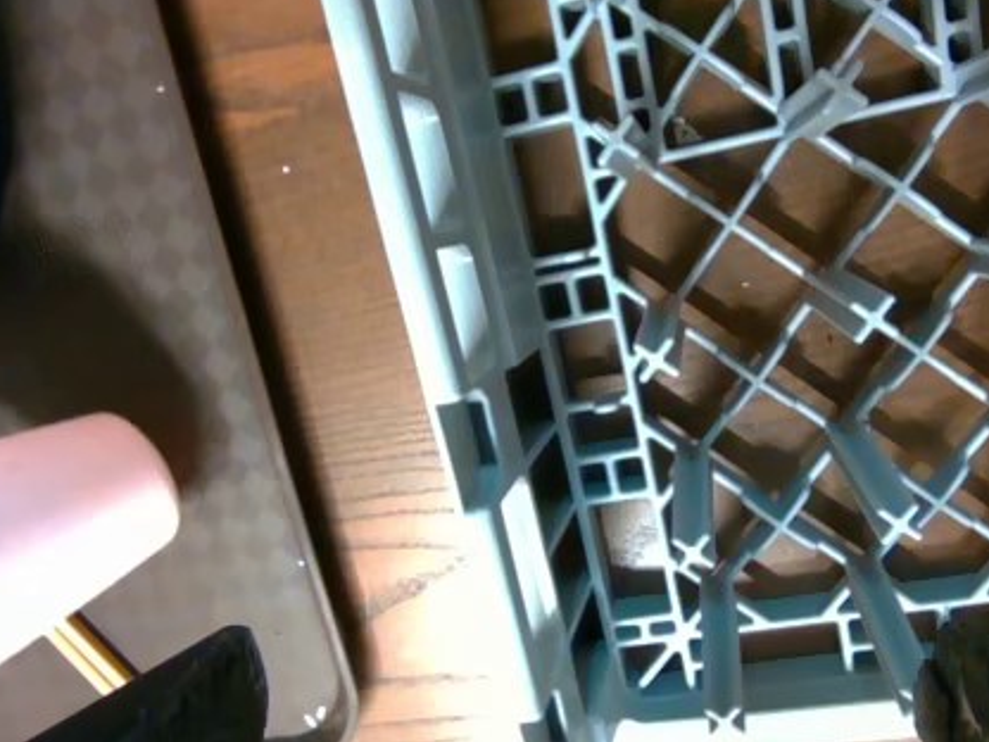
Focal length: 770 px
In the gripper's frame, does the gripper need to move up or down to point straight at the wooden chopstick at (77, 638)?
down
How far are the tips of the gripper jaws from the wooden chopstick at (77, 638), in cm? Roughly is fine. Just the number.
35
